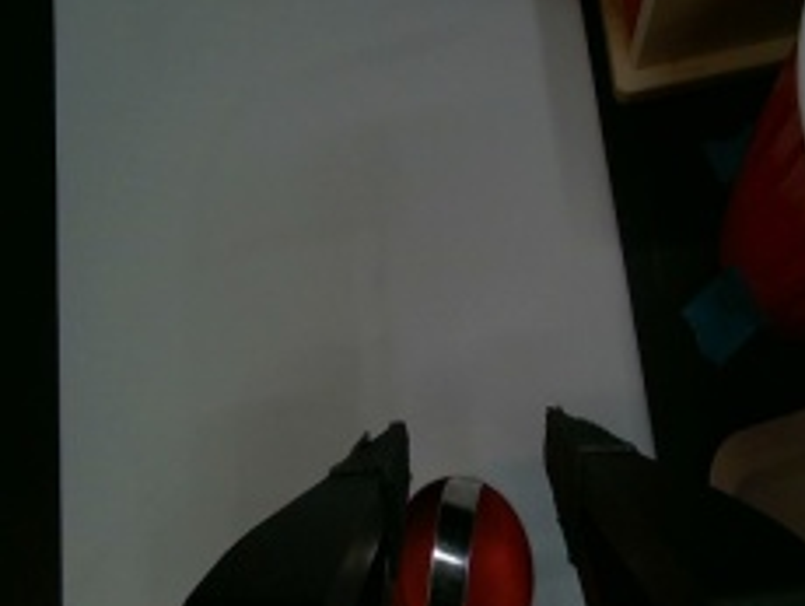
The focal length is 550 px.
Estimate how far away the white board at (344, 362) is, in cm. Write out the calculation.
Physical size: about 26.2 cm
Opposite edges: (60, 366), (634, 359)
Size in pixels = sqrt((634 - 60)^2 + (366 - 359)^2) = 574 px
Distance from the camera = focal length * physical size / size in pixels = 550 * 26.2 / 574 = 25.1 cm
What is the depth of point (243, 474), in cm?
23.9
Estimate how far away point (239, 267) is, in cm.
25.0
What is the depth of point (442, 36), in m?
0.256
